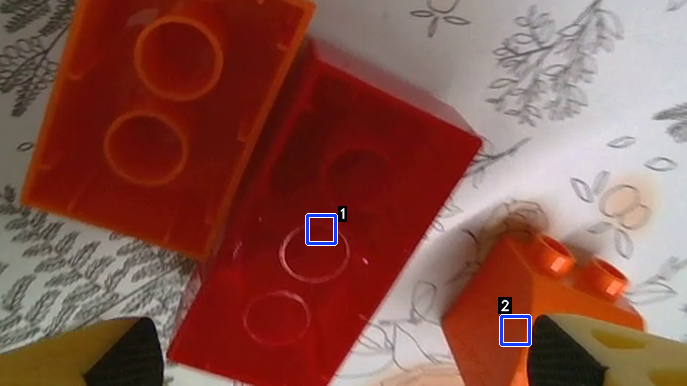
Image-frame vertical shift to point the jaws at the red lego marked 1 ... Up.
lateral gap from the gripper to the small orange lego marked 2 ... Right by 0.03 metres.
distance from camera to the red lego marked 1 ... 0.10 metres.
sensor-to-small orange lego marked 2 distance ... 0.11 metres.
